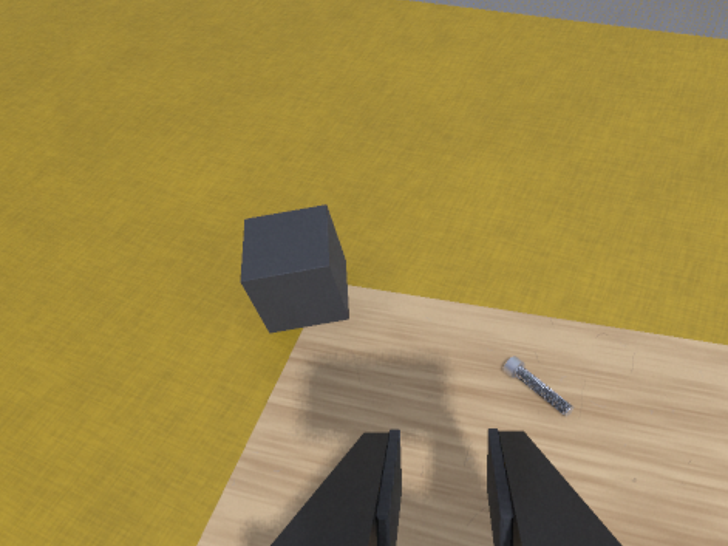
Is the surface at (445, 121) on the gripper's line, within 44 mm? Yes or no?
No.
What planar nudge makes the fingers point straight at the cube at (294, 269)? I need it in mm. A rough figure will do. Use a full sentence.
Aligning the claw with the cube at (294, 269) in the gripper's frame takes 69 mm to the left and 4 mm up.
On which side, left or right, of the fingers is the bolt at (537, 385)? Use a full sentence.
In this image, the bolt at (537, 385) sits on the gripper's right.
